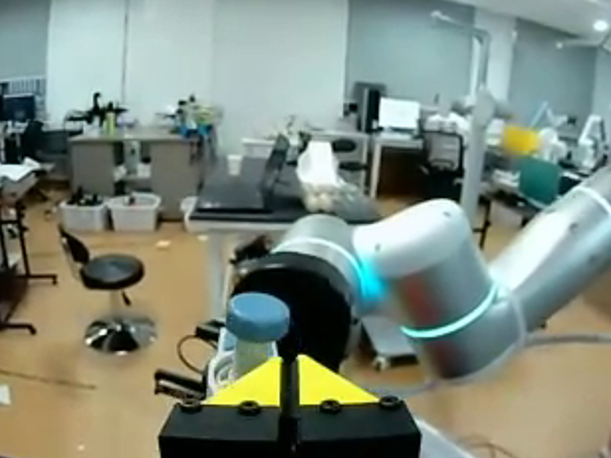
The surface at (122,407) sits 1.46 metres from the camera.
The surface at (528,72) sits 4.97 metres from the camera.
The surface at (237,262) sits 2.25 metres from the camera.
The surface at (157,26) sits 4.07 metres from the camera.
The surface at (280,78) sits 4.65 metres from the camera.
